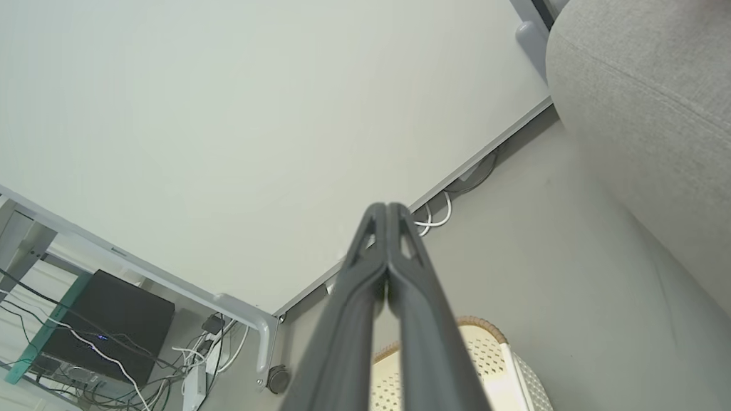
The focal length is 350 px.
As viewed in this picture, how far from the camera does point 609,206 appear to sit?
1.795ft

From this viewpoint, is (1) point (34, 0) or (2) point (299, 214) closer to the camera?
(1) point (34, 0)

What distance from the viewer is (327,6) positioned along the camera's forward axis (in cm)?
56.8

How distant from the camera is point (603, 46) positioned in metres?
0.28

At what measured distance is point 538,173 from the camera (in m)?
0.70

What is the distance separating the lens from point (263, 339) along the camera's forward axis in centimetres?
98.4

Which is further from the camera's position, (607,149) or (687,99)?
(607,149)

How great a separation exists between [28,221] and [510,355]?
999mm

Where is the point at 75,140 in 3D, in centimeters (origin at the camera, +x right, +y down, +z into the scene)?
(-55.4, -12.4, 68.1)

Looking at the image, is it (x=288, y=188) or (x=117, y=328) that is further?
(x=117, y=328)

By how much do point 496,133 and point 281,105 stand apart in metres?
0.44

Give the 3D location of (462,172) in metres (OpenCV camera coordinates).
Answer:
(0.219, -0.076, 0.776)

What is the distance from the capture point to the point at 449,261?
748mm

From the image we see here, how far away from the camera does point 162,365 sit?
1657mm

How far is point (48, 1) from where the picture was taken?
0.54 metres

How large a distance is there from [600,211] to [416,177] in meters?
0.36

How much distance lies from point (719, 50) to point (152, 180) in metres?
0.86

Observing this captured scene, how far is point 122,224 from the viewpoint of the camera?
803mm

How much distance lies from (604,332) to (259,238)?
71.2 centimetres

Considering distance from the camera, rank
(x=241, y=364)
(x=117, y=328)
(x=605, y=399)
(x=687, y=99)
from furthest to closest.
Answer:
(x=117, y=328)
(x=241, y=364)
(x=605, y=399)
(x=687, y=99)

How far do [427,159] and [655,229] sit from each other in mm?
474

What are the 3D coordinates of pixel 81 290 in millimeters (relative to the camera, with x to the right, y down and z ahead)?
(-1260, 376, 1596)

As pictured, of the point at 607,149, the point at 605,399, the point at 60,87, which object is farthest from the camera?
the point at 60,87
